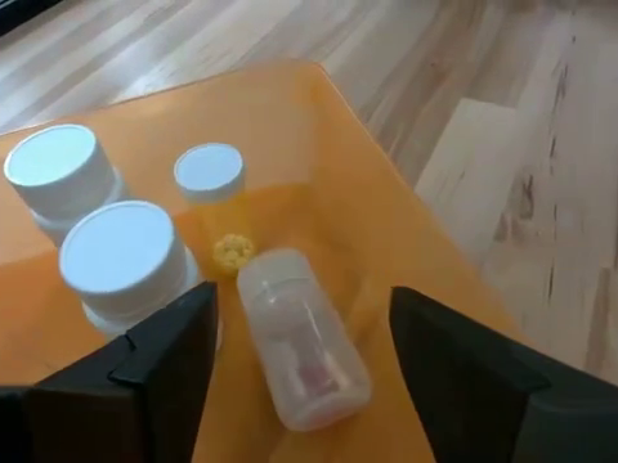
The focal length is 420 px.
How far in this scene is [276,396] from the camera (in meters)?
0.152

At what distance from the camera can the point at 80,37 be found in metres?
0.384

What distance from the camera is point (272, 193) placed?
242mm

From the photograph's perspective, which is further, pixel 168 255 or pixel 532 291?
pixel 532 291

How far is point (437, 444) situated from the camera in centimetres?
8.5

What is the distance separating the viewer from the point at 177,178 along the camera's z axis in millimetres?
163

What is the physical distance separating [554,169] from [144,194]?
9.44 inches

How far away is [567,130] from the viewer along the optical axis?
270mm

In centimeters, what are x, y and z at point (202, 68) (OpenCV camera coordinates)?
(-8.8, -13.3, 33.6)

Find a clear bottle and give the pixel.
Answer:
(295, 341)

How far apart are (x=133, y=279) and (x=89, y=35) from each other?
1.209 feet

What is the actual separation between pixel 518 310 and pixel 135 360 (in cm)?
17.9

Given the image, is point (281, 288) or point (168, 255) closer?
point (168, 255)

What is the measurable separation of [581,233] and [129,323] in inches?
8.51

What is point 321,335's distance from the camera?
6.37 inches

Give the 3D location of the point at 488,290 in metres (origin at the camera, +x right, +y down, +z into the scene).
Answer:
(0.083, 0.027, 0.202)

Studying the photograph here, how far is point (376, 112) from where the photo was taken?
29.0cm

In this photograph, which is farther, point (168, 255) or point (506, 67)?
point (506, 67)
